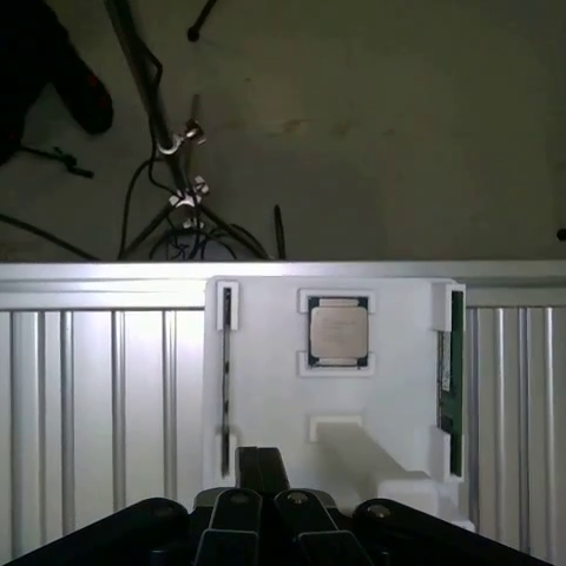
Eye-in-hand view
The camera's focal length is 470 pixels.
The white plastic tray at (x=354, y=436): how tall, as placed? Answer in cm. 14.9 centimeters
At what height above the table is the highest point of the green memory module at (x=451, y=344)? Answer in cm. 3.1 centimeters
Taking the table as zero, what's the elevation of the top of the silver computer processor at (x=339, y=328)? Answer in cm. 2.2 centimeters
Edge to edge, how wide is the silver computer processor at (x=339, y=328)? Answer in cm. 4.3 centimeters
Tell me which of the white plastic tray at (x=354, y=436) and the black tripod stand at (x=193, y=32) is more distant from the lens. the black tripod stand
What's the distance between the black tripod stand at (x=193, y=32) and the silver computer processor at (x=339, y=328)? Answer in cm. 115.8 centimeters
